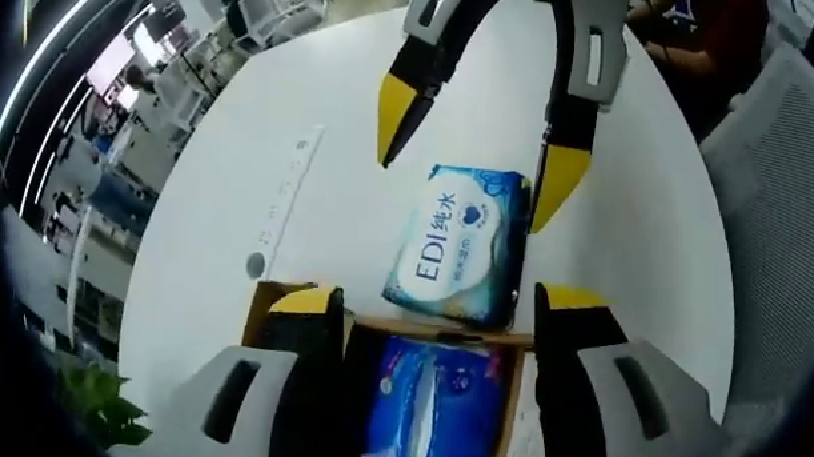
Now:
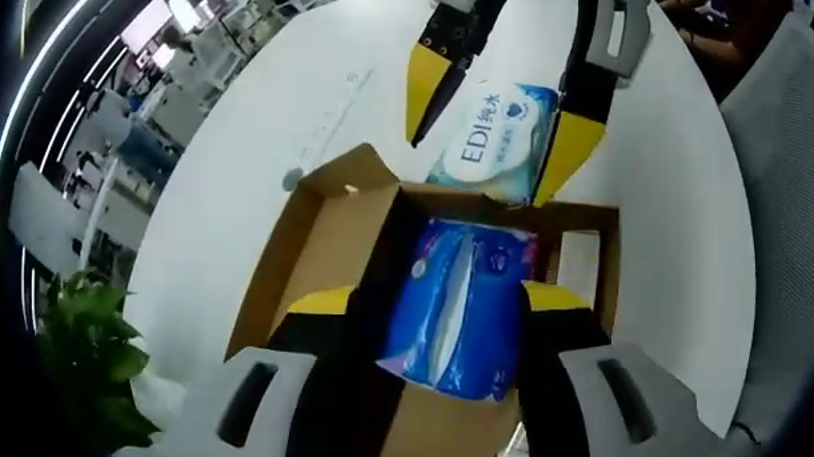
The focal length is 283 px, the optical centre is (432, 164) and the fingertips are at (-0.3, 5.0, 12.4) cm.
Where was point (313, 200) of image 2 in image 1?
[277, 298]
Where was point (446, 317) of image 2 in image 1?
[417, 427]
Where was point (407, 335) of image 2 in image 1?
[384, 439]
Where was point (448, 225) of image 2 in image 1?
[409, 345]
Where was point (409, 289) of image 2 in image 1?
[380, 404]
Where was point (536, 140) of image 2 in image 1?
[497, 249]
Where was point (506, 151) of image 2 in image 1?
[464, 267]
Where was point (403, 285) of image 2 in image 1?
[374, 397]
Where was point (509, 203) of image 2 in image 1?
[470, 319]
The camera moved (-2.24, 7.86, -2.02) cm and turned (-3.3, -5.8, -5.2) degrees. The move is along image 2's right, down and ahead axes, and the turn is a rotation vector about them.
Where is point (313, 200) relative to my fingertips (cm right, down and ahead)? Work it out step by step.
Match in image 1: (277, 298)
Lens distortion: too large to triangulate
Depth by eye ≈ 30.2 cm
Right of the camera ≈ -13.5 cm
Down from the camera ≈ 4.1 cm
From the fingertips = (right, down, depth) - fingertips = (-13.5, 4.1, 30.2) - (-0.3, 5.0, 12.4) = (-13.2, -0.9, 17.8) cm
Is that point where the fingertips would close? no
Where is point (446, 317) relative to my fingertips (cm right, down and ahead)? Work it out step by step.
Match in image 1: (417, 427)
Lens distortion: too large to triangulate
Depth by eye ≈ 16.7 cm
Right of the camera ≈ 1.0 cm
Down from the camera ≈ 10.1 cm
From the fingertips = (right, down, depth) - fingertips = (1.0, 10.1, 16.7) - (-0.3, 5.0, 12.4) = (1.3, 5.1, 4.3) cm
Is that point where the fingertips would close? no
